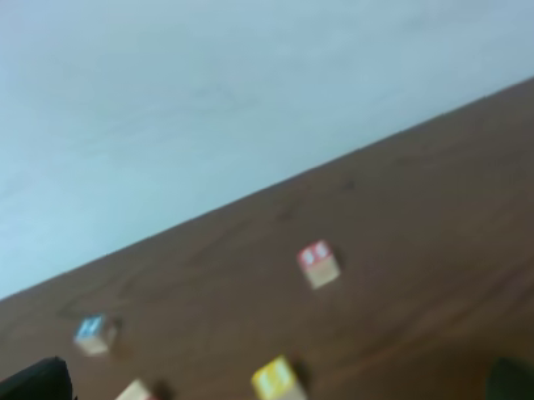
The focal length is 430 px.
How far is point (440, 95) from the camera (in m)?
0.602
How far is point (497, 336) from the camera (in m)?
0.336
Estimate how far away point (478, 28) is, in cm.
55.8
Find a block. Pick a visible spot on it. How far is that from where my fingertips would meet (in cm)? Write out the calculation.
Where the fingertips would meet: at (270, 390), depth: about 9.5 cm
Block: at (277, 386), depth: about 34.2 cm
Ahead = object depth - fingertip depth = 34.2 - 9.5 = 24.7 cm
Right of the fingertips: about 0.5 cm
Down from the fingertips: about 8.7 cm
Total distance = sqrt(ahead^2 + right^2 + down^2) = sqrt(24.7^2 + 0.5^2 + 8.7^2) = 26.2 cm
